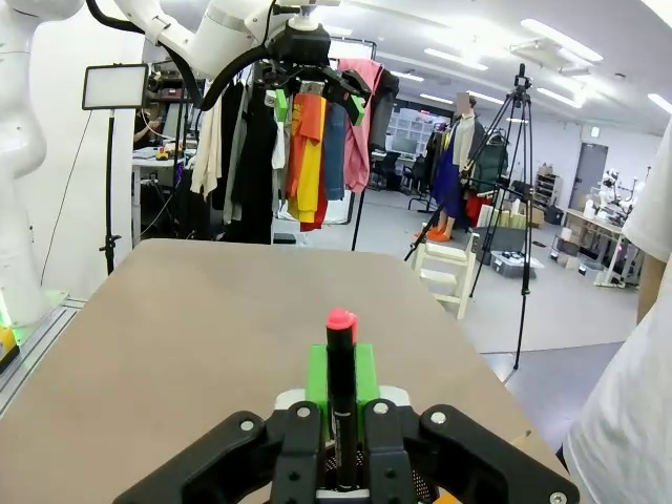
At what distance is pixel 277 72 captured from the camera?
1.412 feet

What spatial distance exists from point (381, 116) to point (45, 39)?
5.435ft

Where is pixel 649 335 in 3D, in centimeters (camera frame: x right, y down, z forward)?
(41.4, 9.7, 37.6)

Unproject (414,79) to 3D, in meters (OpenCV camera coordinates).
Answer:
(1.192, -2.784, 5.297)

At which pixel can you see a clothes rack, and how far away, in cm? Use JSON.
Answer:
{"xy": [306, 158], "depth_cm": 173.1}

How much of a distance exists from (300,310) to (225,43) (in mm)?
435

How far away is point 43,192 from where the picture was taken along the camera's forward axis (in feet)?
3.948

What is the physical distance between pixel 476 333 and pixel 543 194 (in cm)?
428.9

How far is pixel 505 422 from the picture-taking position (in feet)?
1.288

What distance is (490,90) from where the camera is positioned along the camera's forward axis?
17.266 feet

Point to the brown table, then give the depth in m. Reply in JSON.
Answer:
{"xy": [190, 336], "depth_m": 0.481}

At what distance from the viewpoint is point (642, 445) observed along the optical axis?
1.037 ft

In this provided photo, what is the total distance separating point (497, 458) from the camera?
8.4 cm

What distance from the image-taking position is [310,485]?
80 mm

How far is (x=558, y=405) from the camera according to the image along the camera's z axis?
5.958ft

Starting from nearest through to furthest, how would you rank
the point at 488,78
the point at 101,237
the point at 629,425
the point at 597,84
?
the point at 629,425, the point at 101,237, the point at 597,84, the point at 488,78

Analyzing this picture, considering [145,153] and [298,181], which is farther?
[145,153]

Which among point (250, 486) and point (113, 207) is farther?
point (113, 207)

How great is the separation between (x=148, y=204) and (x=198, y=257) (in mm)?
2908
